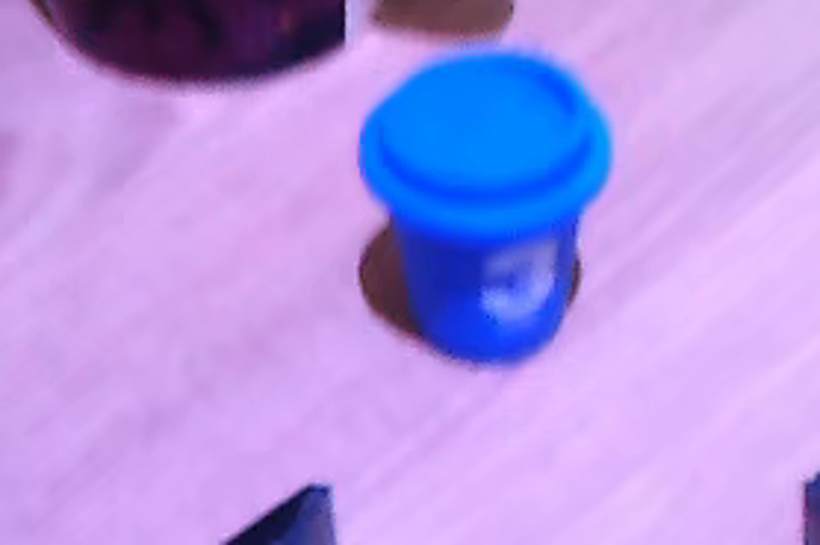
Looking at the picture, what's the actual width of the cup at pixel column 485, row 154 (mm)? about 33mm
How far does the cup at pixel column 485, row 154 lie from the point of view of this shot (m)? about 0.187m
